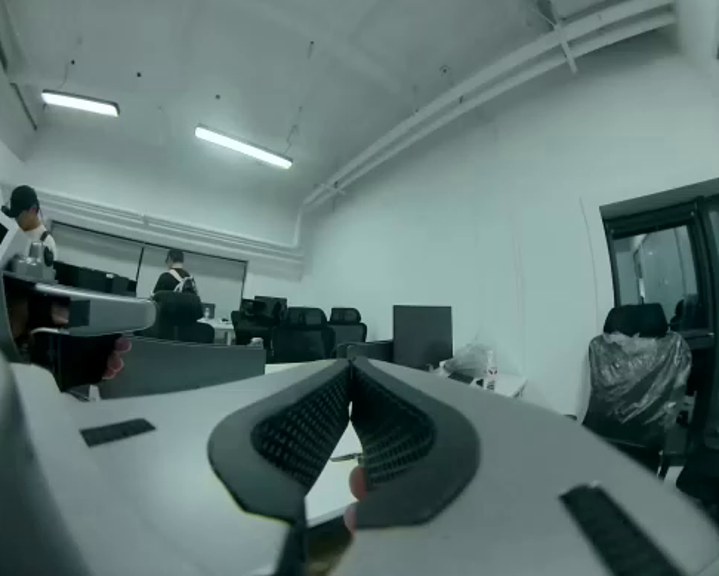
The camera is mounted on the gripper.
* **distance camera to the spot at (x=161, y=196):** 2.41 meters
* **dist the spot at (x=256, y=92) to the spot at (x=258, y=208):** 1.83 meters
* **the spot at (x=256, y=92) z-depth:** 1.79 meters
* **the spot at (x=508, y=222) depth:** 1.41 meters
* **the spot at (x=453, y=338) camera range:** 1.74 meters
